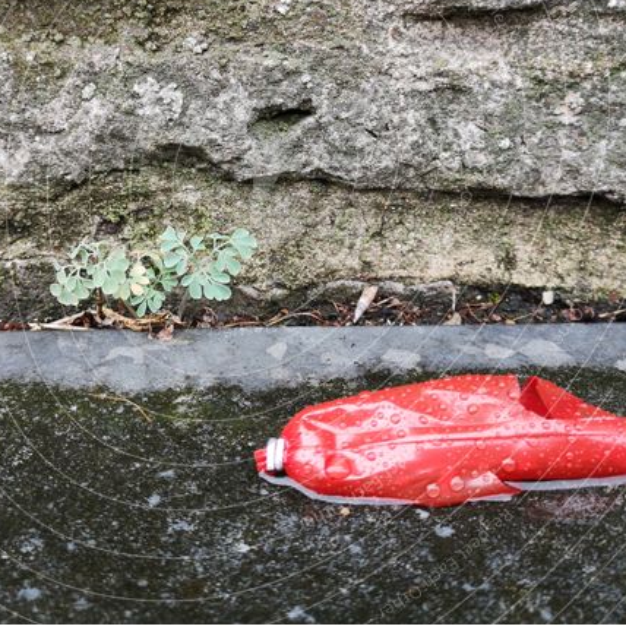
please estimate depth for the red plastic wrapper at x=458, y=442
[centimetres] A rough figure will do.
37 centimetres or so.
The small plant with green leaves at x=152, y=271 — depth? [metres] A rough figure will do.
It's 0.47 metres away.
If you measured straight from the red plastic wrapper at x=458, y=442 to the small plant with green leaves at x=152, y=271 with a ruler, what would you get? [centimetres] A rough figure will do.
Looks like 15 centimetres.
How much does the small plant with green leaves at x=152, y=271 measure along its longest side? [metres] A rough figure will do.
Looks like 0.08 metres.
